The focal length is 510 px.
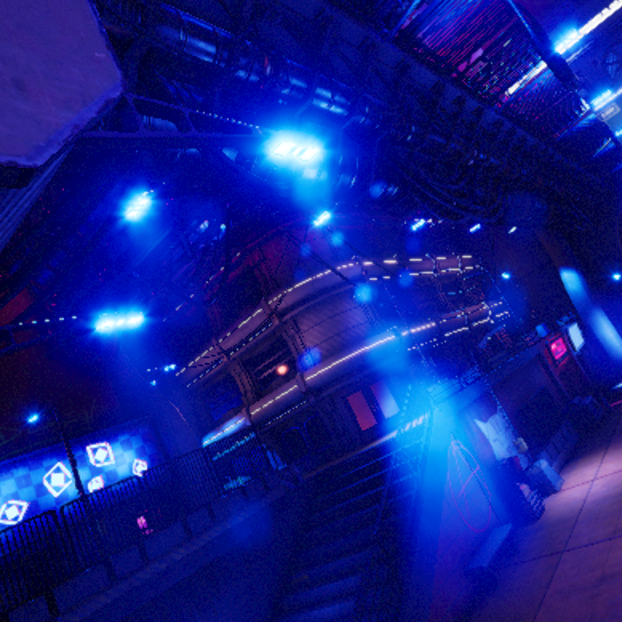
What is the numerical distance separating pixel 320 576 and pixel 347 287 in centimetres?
1525

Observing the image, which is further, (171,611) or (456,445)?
(456,445)

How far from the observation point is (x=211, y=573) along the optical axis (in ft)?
54.9

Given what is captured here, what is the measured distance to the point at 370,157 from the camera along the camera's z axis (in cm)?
1206

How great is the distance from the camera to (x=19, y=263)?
75.5ft

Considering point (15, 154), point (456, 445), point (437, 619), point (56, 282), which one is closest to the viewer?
point (15, 154)

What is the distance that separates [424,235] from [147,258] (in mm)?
27489

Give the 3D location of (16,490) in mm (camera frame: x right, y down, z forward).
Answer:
(-10618, 6383, 20270)

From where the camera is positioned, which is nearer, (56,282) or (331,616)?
(56,282)

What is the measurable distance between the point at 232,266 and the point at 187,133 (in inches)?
1053

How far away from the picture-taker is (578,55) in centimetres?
4148

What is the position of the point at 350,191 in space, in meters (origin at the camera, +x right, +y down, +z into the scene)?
(1.01, -2.97, 12.26)

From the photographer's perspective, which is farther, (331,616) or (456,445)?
(456,445)

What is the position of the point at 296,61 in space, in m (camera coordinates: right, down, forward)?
(-0.27, -5.02, 9.87)

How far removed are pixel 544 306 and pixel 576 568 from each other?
32930 mm

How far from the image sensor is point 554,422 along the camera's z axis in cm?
2356

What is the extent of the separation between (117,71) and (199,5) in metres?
5.72

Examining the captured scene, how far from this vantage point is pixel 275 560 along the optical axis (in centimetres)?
1841

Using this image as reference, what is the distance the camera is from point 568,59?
40.6 m

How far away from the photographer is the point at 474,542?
50.6 feet

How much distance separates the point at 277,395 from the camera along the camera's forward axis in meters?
29.1

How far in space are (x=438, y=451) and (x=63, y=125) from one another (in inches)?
618

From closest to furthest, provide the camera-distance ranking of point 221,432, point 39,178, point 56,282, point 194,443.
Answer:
point 39,178 → point 56,282 → point 194,443 → point 221,432
